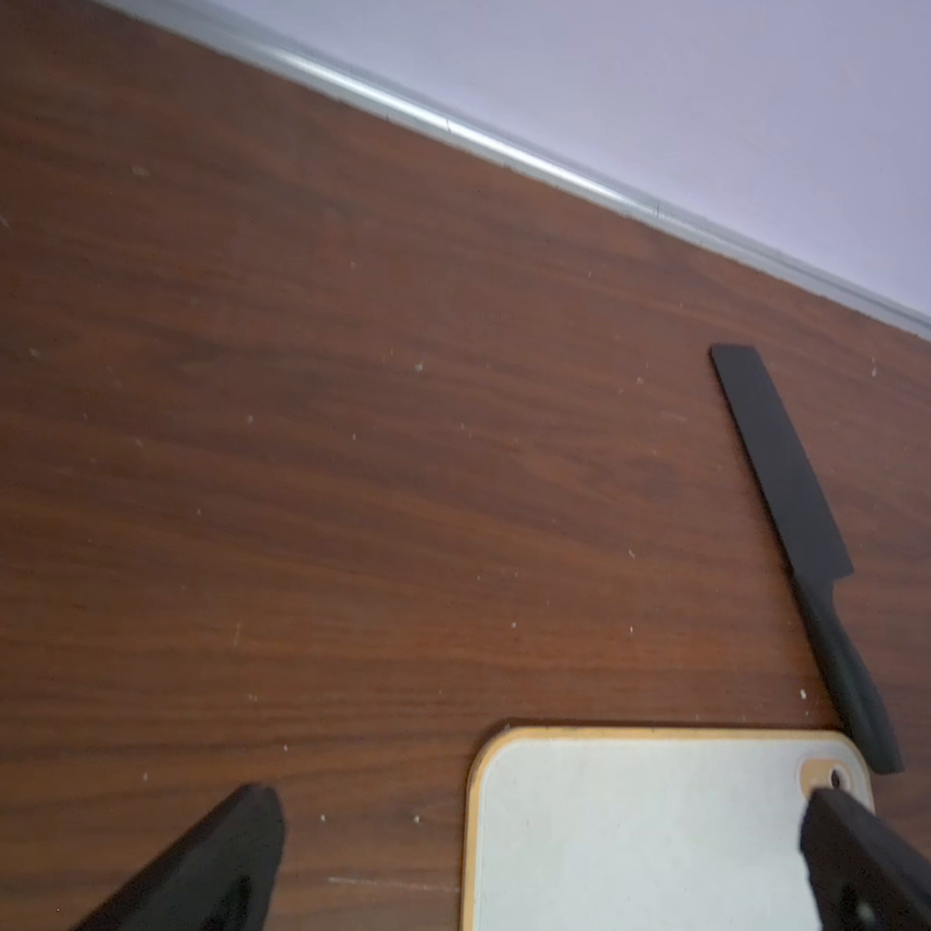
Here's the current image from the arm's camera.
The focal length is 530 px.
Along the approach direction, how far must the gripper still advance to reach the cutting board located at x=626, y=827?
10.0 cm.

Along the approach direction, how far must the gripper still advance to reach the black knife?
25.7 cm.

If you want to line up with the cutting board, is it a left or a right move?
Right.

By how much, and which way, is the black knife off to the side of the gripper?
Right by 18.3 cm.

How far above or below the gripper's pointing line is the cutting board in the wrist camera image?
Down by 16.6 cm.

